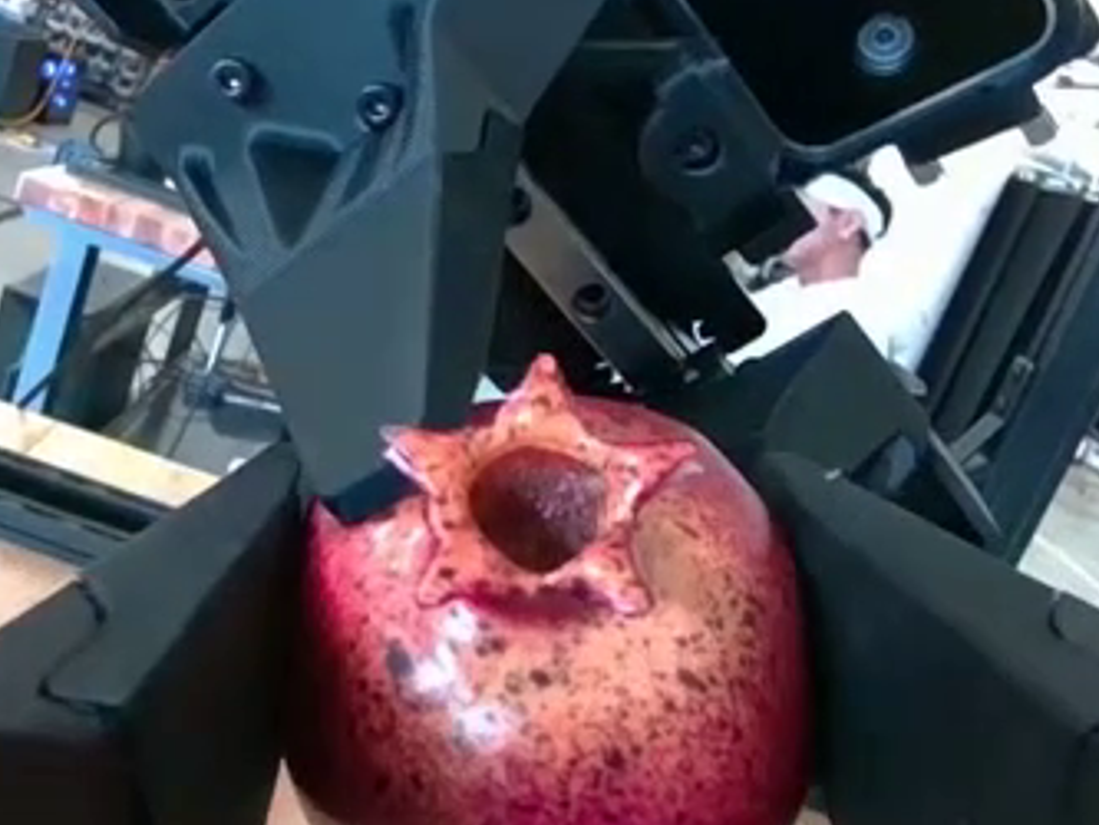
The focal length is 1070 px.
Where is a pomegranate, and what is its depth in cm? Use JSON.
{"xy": [546, 724], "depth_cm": 7.7}
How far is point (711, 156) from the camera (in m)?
0.161
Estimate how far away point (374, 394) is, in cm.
9.2
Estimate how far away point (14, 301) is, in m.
2.352
